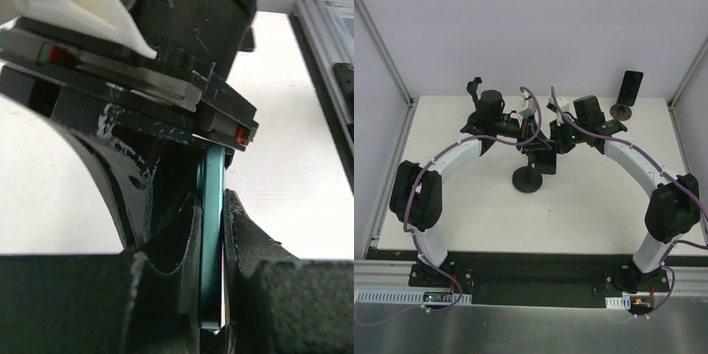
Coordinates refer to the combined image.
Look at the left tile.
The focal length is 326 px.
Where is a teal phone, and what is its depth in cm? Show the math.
Location: (211, 246)
Edge pixels: (208, 329), (214, 146)
Size in the image = sqrt((214 - 208)^2 + (329 - 146)^2) = 183 px
True size ≈ 6.7 cm
Distance from the camera = focal length * true size / size in the image = 326 * 6.7 / 183 = 11.9 cm
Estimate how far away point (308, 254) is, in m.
0.40
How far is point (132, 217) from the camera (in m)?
0.16
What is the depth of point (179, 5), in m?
0.12
